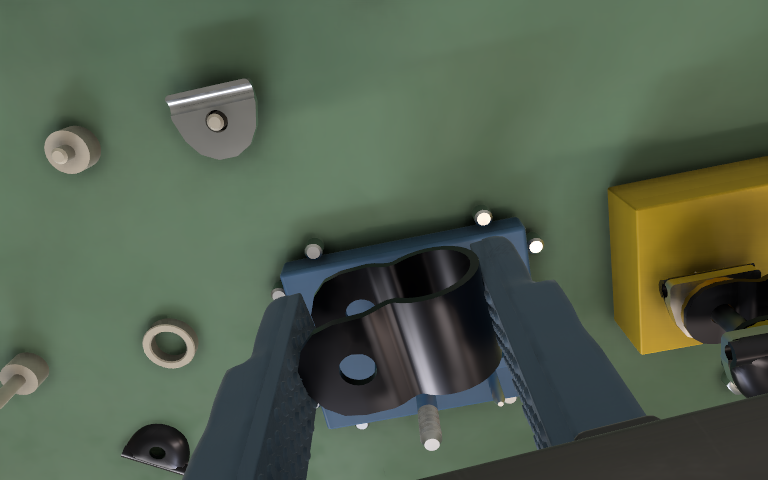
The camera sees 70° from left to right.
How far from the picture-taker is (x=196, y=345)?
10.59 inches

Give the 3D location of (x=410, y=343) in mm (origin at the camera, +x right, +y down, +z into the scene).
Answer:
(6, 24, 128)

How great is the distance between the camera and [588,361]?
0.296 ft

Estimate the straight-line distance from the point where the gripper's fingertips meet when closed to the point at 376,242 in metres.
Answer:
0.102

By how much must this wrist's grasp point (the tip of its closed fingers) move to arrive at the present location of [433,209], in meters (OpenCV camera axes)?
(0.019, -0.030, 0.095)

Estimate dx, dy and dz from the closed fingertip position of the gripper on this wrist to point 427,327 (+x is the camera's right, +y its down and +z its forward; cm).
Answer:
(0.7, 0.4, -2.8)

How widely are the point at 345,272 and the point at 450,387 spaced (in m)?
0.040

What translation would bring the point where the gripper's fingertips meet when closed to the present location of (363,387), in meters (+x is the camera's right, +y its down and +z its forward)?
(-0.008, 0.019, -0.022)

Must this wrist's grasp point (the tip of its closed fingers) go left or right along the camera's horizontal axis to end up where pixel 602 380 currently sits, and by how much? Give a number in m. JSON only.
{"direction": "right", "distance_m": 0.031}

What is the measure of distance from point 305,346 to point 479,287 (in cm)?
4.2

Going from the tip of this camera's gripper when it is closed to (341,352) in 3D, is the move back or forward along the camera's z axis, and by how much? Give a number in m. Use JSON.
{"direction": "back", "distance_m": 0.026}

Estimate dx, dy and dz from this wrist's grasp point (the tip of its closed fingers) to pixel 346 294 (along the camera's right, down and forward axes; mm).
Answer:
(-13, -1, -3)

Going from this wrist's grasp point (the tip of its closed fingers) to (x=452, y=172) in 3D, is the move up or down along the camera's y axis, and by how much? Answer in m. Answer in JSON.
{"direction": "up", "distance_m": 0.046}

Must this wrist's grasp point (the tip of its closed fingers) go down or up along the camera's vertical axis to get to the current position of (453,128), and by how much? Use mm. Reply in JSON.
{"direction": "up", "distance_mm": 63}

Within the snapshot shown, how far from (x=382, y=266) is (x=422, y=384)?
0.031 m

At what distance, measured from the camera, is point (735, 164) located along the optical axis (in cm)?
23.7

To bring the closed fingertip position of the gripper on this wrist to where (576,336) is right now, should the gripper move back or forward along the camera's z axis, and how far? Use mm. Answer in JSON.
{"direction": "back", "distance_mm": 55}

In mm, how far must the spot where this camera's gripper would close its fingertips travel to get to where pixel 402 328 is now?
26

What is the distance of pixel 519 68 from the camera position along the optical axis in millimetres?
224

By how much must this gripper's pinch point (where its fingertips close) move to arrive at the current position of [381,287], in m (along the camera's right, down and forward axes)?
(-0.003, -0.003, -0.006)
